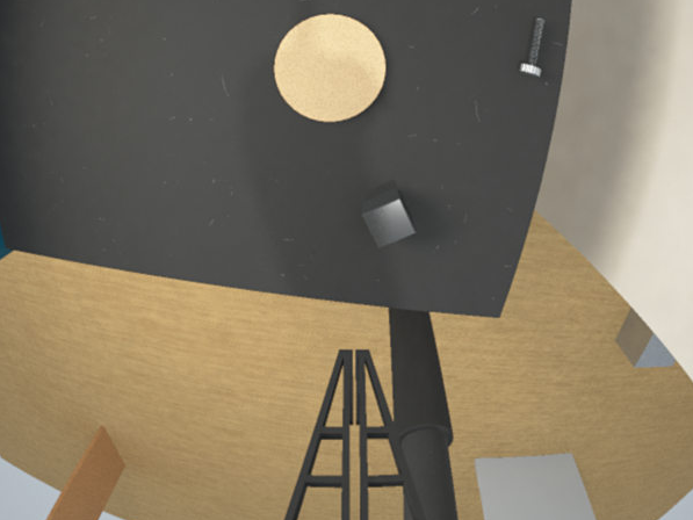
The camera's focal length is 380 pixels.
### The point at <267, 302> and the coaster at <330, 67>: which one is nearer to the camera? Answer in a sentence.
The coaster at <330, 67> is the nearer one.

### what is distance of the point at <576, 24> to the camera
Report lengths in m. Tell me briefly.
0.656 m or so.

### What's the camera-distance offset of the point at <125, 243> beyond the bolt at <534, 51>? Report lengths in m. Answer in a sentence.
The point at <125, 243> is farther by 0.131 m.

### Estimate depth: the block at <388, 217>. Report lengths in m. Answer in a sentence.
It's roughly 0.339 m from the lens.

